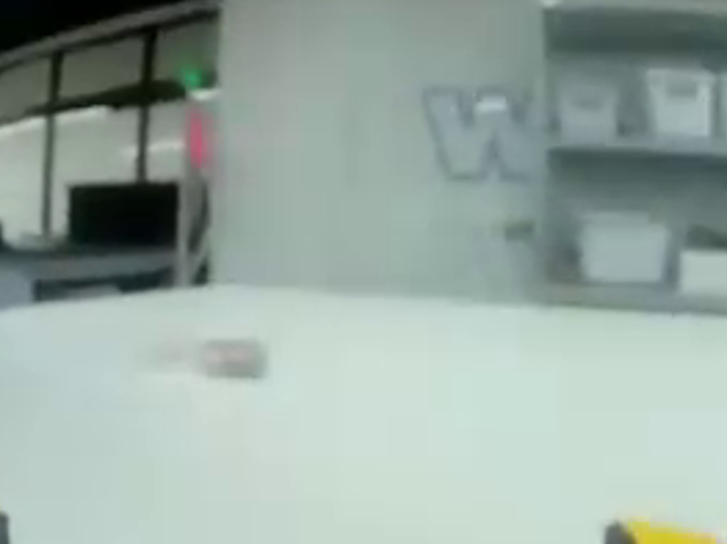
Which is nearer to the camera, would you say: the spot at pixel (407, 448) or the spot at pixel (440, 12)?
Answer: The spot at pixel (407, 448)
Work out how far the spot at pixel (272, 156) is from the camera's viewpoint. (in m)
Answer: 3.10 metres
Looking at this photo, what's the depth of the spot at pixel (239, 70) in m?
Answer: 3.09 metres
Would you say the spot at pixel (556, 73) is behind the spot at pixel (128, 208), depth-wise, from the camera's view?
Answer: No
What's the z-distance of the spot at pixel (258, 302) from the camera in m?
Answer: 1.10 metres
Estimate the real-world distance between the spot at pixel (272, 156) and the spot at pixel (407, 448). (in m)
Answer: 2.88 metres
